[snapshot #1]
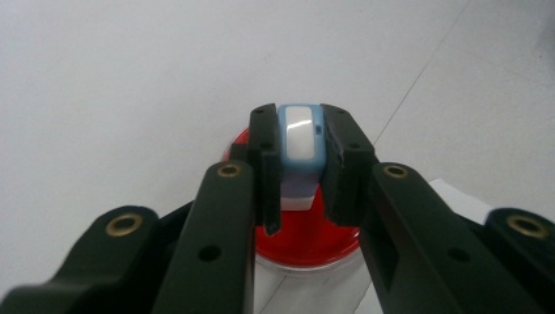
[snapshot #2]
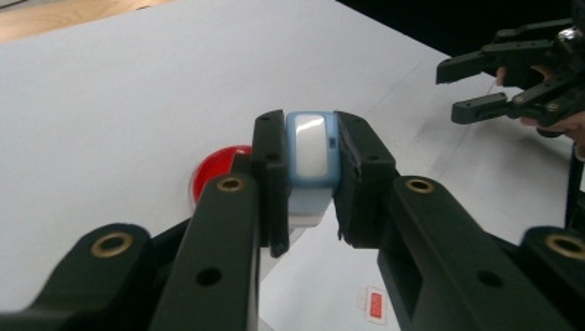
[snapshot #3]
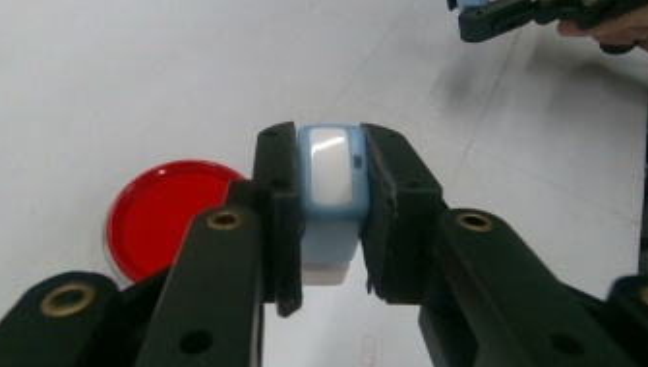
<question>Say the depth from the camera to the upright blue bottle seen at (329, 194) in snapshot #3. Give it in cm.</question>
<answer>9.8 cm.</answer>
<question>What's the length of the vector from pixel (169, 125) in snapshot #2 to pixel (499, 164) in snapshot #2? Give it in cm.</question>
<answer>32.1 cm.</answer>
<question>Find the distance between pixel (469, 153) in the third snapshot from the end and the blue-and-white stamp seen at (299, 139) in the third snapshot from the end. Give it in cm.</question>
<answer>11.1 cm.</answer>
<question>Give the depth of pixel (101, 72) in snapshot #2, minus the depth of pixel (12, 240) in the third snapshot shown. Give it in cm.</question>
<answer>9.7 cm.</answer>
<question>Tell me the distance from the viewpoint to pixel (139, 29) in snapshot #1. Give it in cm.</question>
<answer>19.9 cm.</answer>
